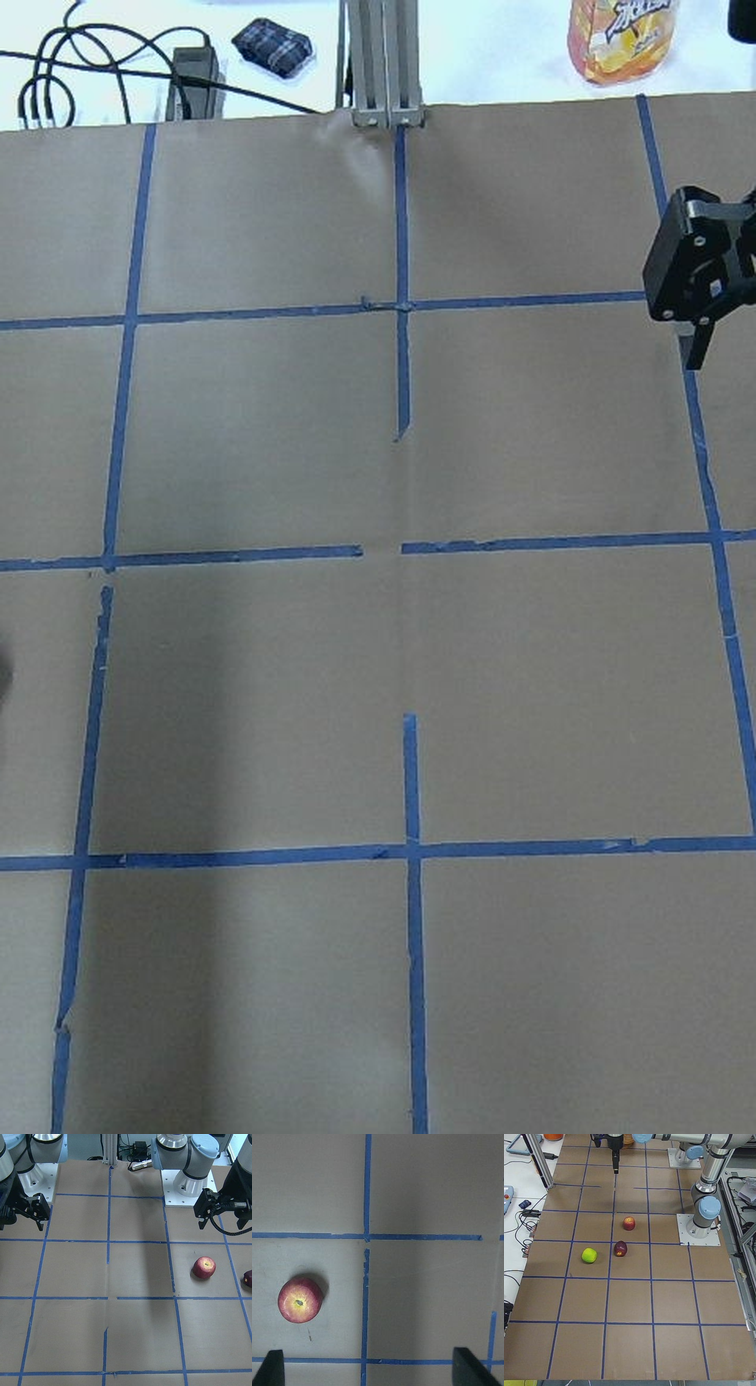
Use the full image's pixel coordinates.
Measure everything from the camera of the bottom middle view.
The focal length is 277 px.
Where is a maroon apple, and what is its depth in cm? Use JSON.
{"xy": [300, 1300], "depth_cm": 45.3}
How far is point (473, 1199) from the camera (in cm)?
48.1
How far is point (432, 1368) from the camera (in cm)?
53.1
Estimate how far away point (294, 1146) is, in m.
0.472
